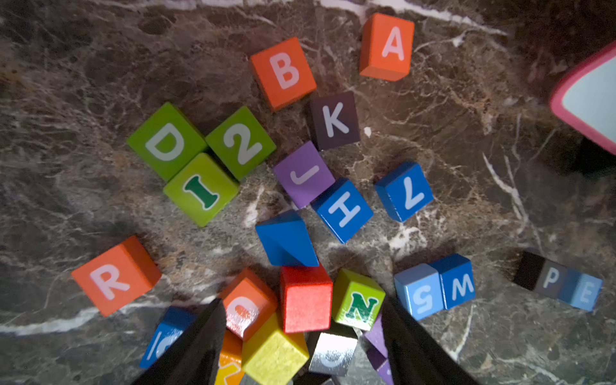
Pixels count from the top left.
If the blue block at x=403, y=190 were moved to the opposite side of the gripper, would it then be to the right of the gripper from the camera's view?
(1) yes (2) no
Answer: (2) no
If you stood in front of the camera looking at it, would the blue block at x=403, y=190 be on your right?
(1) no (2) yes
Answer: (1) no
Relative to the orange cube at x=388, y=31, is a leftward gripper move in the camera view a move away from or toward it?
(1) away from (2) toward
Answer: (1) away from
